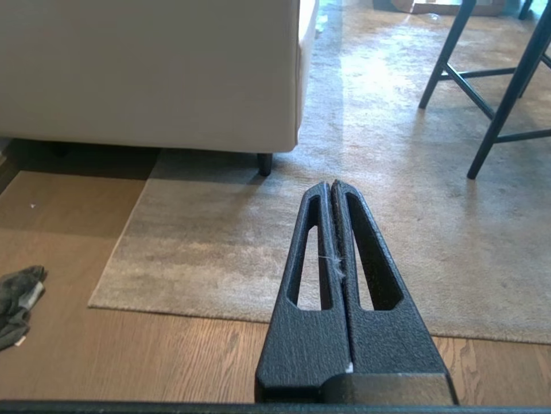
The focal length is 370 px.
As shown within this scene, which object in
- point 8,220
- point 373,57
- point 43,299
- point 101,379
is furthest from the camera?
point 373,57

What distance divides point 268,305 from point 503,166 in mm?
844

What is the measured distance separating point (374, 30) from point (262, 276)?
4.479ft

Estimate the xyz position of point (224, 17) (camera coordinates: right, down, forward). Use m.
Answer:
(-0.096, -0.359, 0.711)

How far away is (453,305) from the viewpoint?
2.655 ft

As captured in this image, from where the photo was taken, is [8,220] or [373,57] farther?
[373,57]

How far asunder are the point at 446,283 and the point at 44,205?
42.56 inches

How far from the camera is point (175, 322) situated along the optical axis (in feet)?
2.718

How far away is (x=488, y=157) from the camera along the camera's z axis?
3.673 ft

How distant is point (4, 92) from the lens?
0.919m

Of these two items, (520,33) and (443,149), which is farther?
(520,33)

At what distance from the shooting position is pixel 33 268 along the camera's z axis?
91.3cm

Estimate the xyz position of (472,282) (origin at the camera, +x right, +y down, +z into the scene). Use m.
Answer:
(0.470, 0.180, 0.844)

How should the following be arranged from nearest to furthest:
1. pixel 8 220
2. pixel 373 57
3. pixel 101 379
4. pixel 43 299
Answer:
1. pixel 101 379
2. pixel 43 299
3. pixel 8 220
4. pixel 373 57

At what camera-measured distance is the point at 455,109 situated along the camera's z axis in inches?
50.89

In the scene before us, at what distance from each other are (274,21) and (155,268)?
0.612m

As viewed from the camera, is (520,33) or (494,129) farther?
(520,33)

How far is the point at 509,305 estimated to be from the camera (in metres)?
0.805

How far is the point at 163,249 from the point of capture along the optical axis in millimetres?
946

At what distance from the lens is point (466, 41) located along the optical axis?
63.52 inches

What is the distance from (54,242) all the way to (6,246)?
11.5 centimetres

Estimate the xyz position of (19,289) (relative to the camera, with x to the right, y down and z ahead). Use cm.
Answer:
(-56.8, 18.4, 85.9)

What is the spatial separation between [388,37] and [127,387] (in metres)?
1.650
